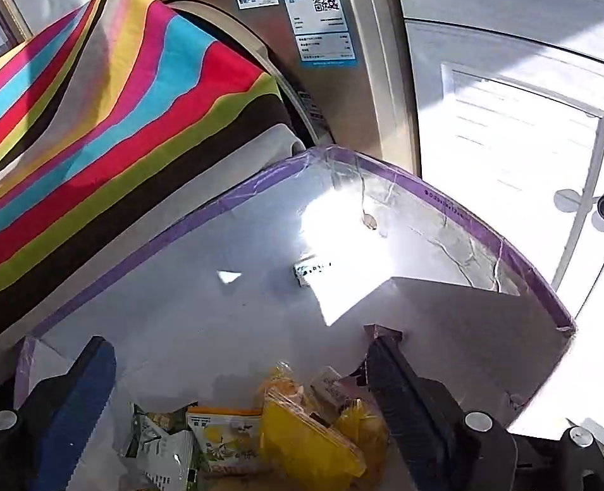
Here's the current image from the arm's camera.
> The spot at pixel (356,481) is how far from the camera (inches)? Answer in a sentence.
It's 8.5 in away.
> Along the viewing direction, how far away is the spot at pixel (355,330) (inches)? Tell me briefly.
12.7 in or so.
> Seen from the camera, which is farther off, the spot at pixel (175,377) or the spot at pixel (61,242)? Tell me briefly.
The spot at pixel (175,377), I'd say.
> How long would a straight line from the spot at pixel (120,201) to the spot at pixel (109,88) be (inches)? Tell me briefly.
10.1 in
